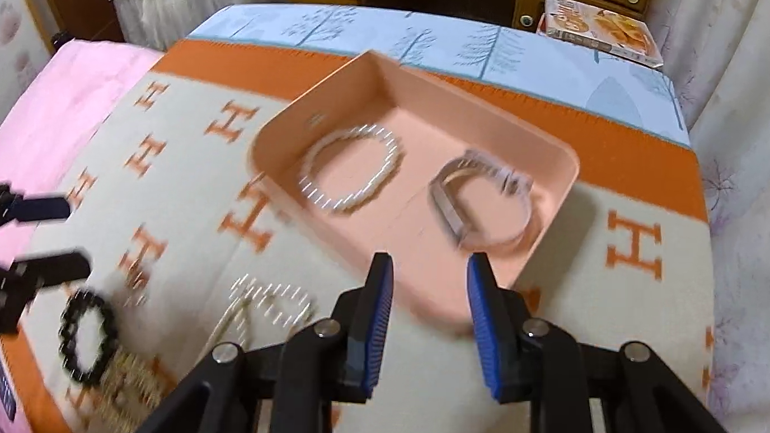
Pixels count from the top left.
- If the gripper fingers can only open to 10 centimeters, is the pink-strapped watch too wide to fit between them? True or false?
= False
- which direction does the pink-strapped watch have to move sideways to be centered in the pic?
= left
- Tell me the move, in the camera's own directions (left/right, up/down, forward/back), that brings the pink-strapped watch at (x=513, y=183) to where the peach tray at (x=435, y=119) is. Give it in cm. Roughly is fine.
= left 5; up 5; forward 4
